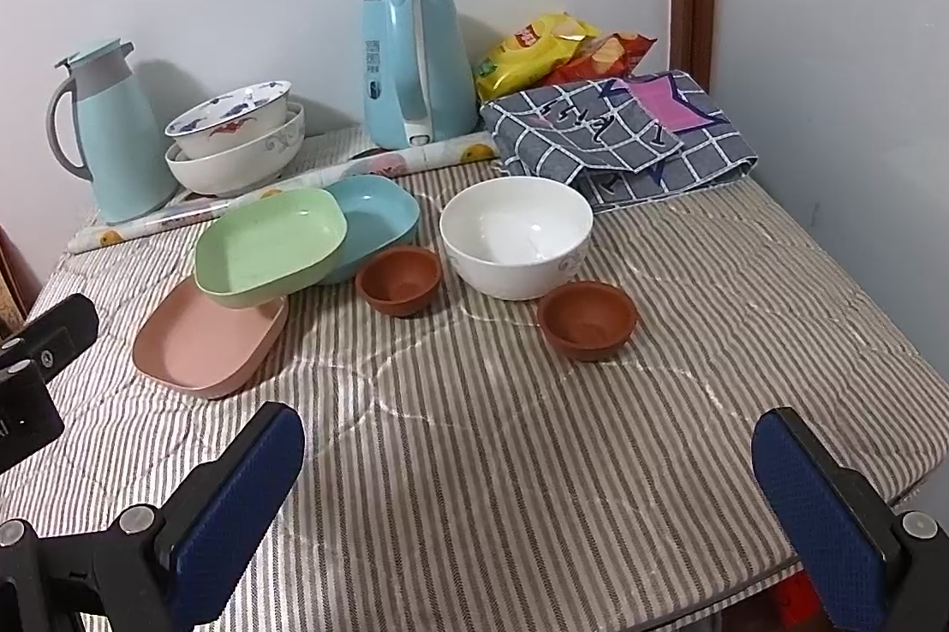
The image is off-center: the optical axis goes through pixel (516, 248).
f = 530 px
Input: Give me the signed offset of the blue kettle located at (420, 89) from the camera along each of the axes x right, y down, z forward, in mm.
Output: (-117, -182, 544)
